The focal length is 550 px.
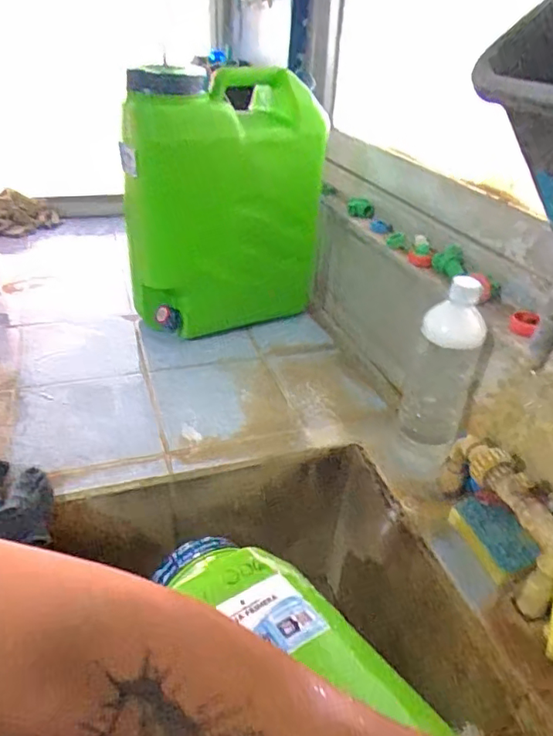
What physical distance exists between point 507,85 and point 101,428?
0.681 meters

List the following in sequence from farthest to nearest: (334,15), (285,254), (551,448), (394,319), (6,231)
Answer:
(6,231)
(334,15)
(285,254)
(394,319)
(551,448)

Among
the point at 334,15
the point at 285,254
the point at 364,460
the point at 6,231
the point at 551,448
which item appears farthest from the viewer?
the point at 6,231

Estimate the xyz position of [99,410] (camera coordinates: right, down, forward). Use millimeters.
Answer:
(-275, 66, 849)

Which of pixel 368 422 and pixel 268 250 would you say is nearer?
pixel 368 422

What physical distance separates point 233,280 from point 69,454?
1.442 feet

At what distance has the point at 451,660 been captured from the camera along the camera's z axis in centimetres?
62.8

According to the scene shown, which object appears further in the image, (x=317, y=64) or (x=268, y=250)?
(x=317, y=64)

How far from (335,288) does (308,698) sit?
35.73 inches

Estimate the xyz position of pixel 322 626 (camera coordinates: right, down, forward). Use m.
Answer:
(0.041, 0.233, 0.494)

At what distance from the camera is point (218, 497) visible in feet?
2.493

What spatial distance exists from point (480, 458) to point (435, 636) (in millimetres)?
221

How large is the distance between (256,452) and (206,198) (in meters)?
0.442

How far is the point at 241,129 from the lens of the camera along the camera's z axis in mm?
858

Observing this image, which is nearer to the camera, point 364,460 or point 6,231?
point 364,460

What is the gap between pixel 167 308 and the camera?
3.300 ft

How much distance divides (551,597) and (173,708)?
1.430 ft

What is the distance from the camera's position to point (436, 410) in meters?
0.726

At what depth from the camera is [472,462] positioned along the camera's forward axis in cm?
65.2

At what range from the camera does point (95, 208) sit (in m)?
1.607

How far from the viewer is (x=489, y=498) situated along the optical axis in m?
0.664

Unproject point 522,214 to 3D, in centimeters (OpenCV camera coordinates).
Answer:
(32.2, -20.2, 71.7)

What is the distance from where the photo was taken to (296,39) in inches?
51.51
